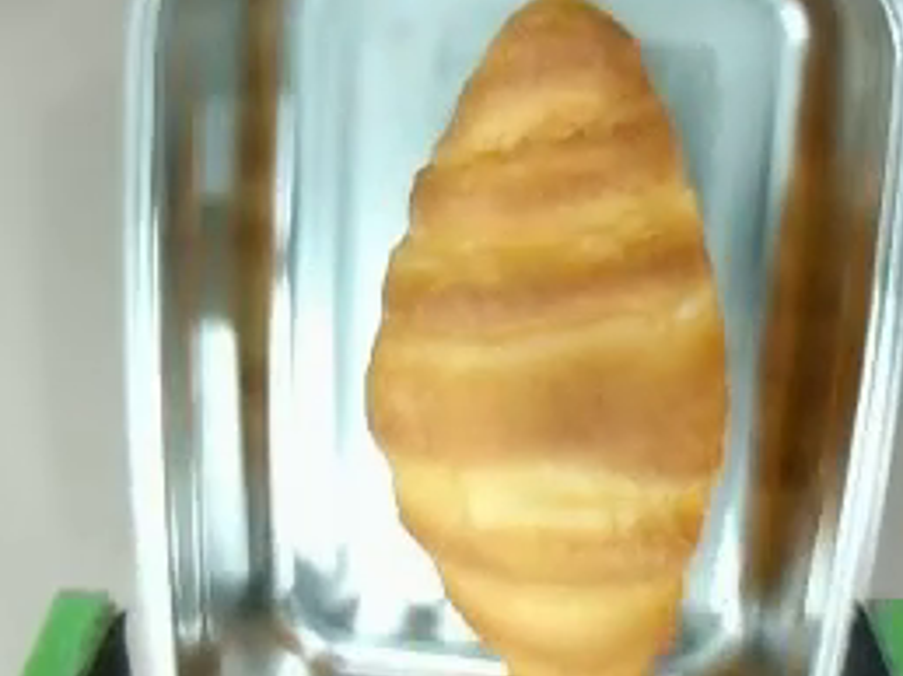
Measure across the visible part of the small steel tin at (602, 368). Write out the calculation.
Actual size ≈ 13.3 cm
Edge pixels: (126, 337), (898, 388)
Size in the image = √((898 − 126)² + (388 − 337)²) = 774 px
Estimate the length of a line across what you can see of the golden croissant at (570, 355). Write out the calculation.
Actual size ≈ 6.3 cm
Edge pixels: (372, 355), (722, 355)
Size in the image = 722 − 372 = 350 px
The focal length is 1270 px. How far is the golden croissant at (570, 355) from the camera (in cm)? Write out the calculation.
Depth = focal length × actual size ÷ size in the image = 1270 × 6.3 ÷ 350 = 22.9 cm
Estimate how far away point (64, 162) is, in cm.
26.5
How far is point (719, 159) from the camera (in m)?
0.249
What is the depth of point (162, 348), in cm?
22.2
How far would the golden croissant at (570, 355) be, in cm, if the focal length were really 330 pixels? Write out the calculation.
Depth = focal length × actual size ÷ size in the image = 330 × 6.3 ÷ 350 = 5.9 cm
